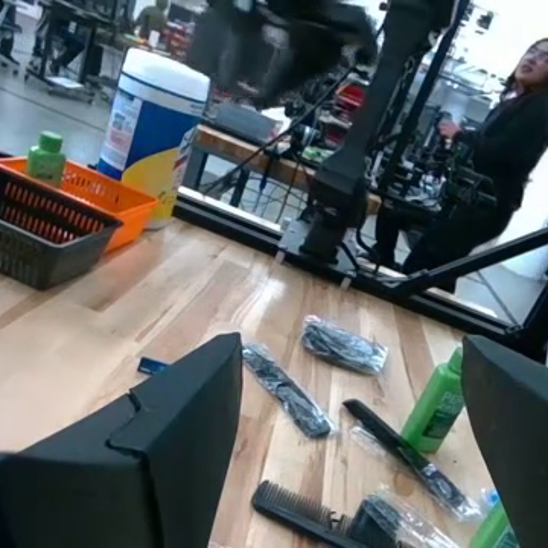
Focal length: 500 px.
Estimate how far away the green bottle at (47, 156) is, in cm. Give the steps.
Physical size ≈ 5.0 cm
Edges: (41, 178), (55, 135)
Apparent size = √((55 − 41)² + (178 − 135)²) = 45 px
Depth = focal length × physical size ÷ apparent size = 500 × 5.0 ÷ 45 = 55.6 cm
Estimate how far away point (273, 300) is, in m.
0.614
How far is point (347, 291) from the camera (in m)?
0.757
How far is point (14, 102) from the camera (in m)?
4.011
